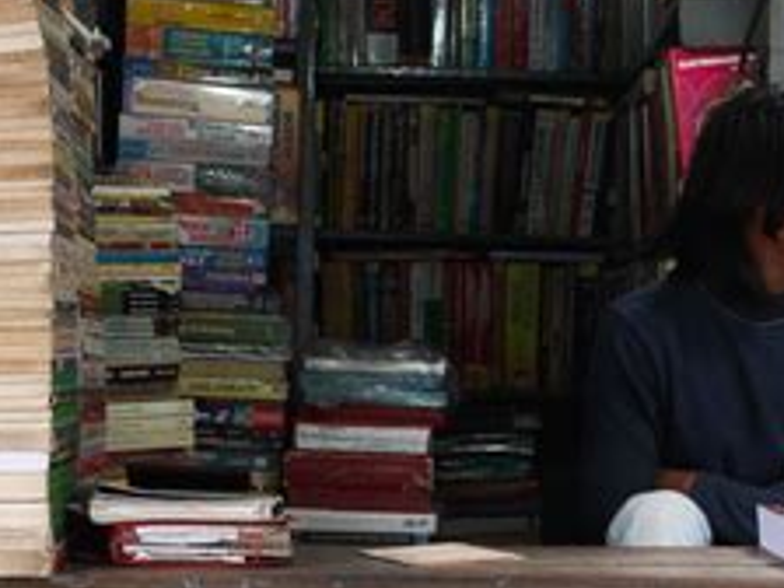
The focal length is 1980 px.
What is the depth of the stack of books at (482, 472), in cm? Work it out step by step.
Opposite edges: (493, 403), (494, 540)
True size ~ 34.3 cm
Apparent size = sqrt((494 - 493)**2 + (540 - 403)**2) = 137 px
Distance = focal length * true size / apparent size = 1980 * 34.3 / 137 = 495.7 cm
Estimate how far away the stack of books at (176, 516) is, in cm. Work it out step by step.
Opposite edges: (87, 521), (290, 521)
True size ~ 24.4 cm
Apparent size = 290 - 87 = 203 px
Distance = focal length * true size / apparent size = 1980 * 24.4 / 203 = 238.0 cm
